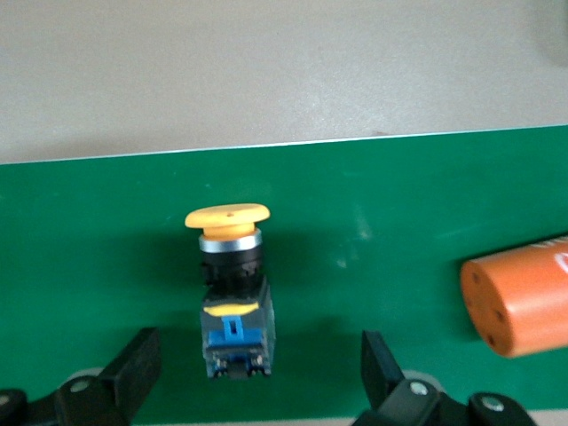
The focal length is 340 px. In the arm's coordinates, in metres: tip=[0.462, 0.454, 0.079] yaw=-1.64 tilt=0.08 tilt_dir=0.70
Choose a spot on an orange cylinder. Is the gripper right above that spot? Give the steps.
Orange cylinder: pixel (513, 288)
Spot straight below the gripper: (263, 339)
Error right in the image ≈ 0.108 m
Error up in the image ≈ 0.029 m
Image right, in the arm's axes = (cos(yaw), sin(yaw)) = (cos(-1.64), sin(-1.64)) = (-0.069, -0.998)
Image up, in the arm's axes = (-sin(yaw), cos(yaw)) = (0.998, -0.069)
Move = error right × image right + error up × image up = 0.108 × (-0.069, -0.998) + 0.029 × (0.998, -0.069) = (0.021, -0.110) m
Target = tip + move = (0.462, 0.454) + (0.021, -0.110) = (0.483, 0.344) m
Distance to move = √(0.021² + (-0.110)²) = 0.112 m
Lined up (within 0.02 m)? 0.112 ≥ 0.02, so no
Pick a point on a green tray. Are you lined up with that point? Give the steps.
Green tray: pixel (375, 224)
Spot straight below the gripper: (263, 339)
Error right in the image ≈ 0.055 m
Error up in the image ≈ 0.054 m
Image right, in the arm's axes = (cos(yaw), sin(yaw)) = (cos(-1.64), sin(-1.64)) = (-0.069, -0.998)
Image up, in the arm's axes = (-sin(yaw), cos(yaw)) = (0.998, -0.069)
Move = error right × image right + error up × image up = 0.055 × (-0.069, -0.998) + 0.054 × (0.998, -0.069) = (0.050, -0.059) m
Target = tip + move = (0.462, 0.454) + (0.050, -0.059) = (0.512, 0.395) m
Distance to move = √(0.050² + (-0.059)²) = 0.077 m
Lined up (within 0.02 m)? 0.077 ≥ 0.02, so no
